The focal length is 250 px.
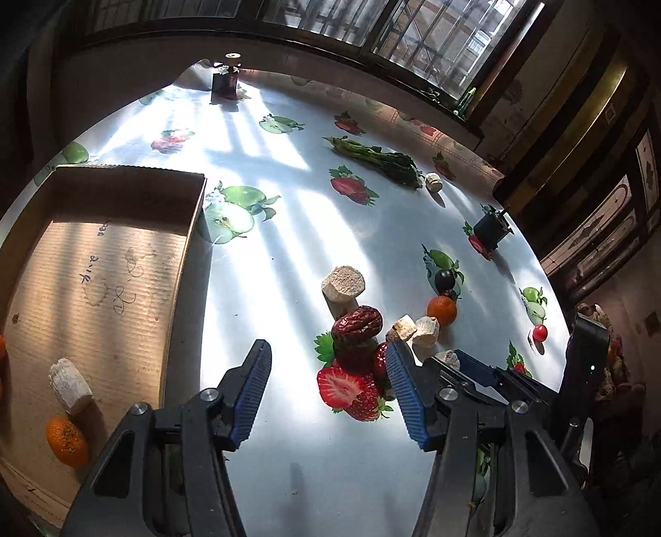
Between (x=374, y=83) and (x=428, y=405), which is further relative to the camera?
(x=374, y=83)

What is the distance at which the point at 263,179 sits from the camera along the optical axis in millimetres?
279

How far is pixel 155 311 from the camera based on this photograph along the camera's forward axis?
6.02 inches

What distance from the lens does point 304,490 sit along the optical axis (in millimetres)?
125

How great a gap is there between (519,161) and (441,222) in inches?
49.21

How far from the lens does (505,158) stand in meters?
1.114

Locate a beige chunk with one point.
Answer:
[70,386]

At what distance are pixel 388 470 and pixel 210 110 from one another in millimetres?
549

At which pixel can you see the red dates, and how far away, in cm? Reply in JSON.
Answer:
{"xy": [357, 322], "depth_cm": 18.8}

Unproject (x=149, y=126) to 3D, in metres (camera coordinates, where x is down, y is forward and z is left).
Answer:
(-0.237, 0.268, 0.281)

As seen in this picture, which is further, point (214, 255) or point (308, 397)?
point (214, 255)

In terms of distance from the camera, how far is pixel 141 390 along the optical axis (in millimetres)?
120

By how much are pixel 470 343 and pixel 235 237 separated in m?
0.278

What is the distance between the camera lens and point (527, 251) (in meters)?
0.449

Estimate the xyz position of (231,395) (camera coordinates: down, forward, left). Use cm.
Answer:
(4.0, 7.6, 3.4)

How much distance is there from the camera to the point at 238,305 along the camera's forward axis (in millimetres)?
185

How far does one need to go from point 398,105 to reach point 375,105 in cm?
68.9

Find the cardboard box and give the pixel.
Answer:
[103, 269]

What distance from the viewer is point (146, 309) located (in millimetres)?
150

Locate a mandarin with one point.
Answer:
[66,440]

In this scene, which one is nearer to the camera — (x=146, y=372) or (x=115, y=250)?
(x=146, y=372)
